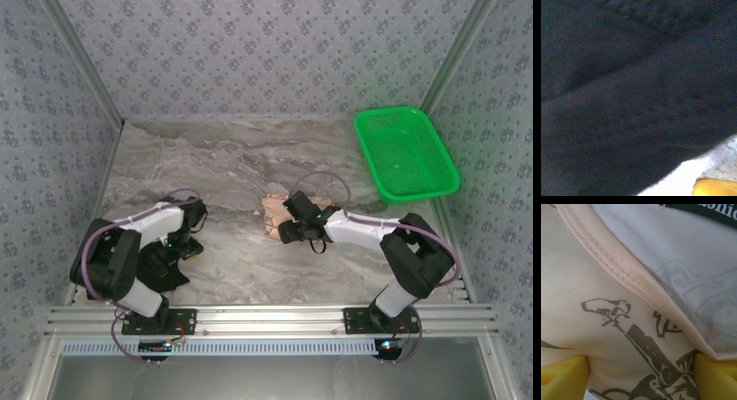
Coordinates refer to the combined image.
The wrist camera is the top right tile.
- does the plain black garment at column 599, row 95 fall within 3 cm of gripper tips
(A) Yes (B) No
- (B)
